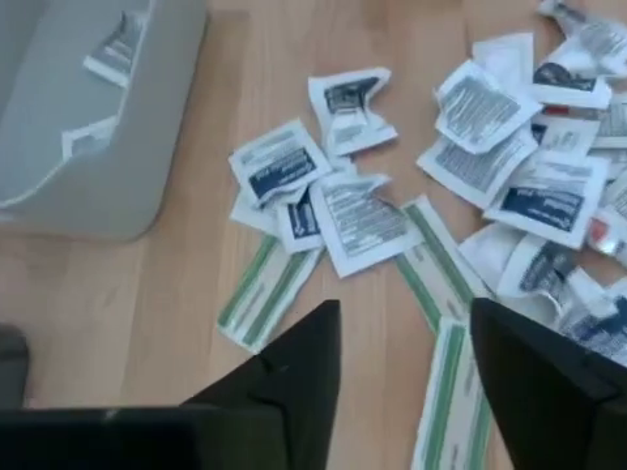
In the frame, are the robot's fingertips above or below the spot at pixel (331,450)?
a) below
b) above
b
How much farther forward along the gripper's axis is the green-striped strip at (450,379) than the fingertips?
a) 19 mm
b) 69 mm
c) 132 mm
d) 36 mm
b
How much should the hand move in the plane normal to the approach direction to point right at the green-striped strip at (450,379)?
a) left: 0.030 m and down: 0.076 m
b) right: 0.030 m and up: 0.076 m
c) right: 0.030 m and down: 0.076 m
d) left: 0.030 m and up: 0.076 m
c
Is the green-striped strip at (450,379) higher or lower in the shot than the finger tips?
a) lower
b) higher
a
